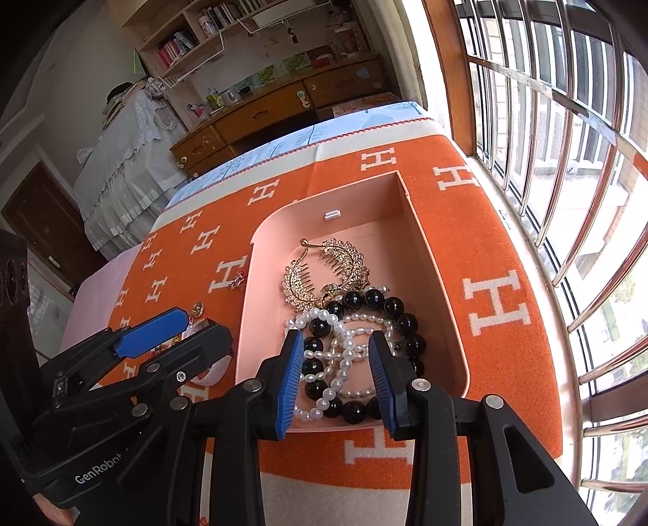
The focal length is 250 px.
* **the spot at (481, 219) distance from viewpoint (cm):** 20.1
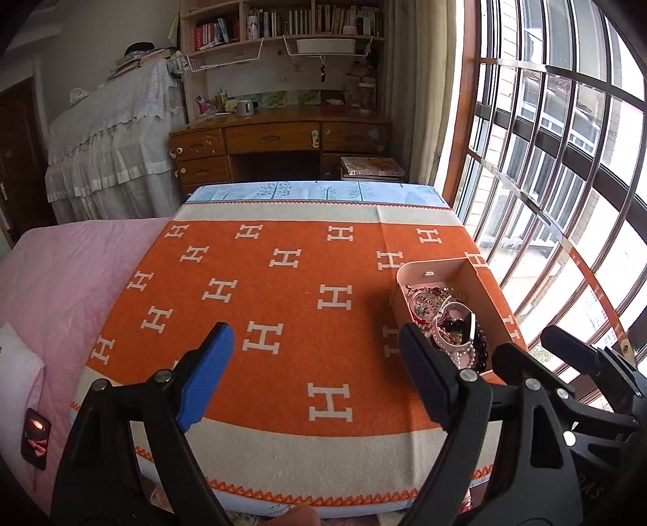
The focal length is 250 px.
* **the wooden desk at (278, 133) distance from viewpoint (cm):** 112.3
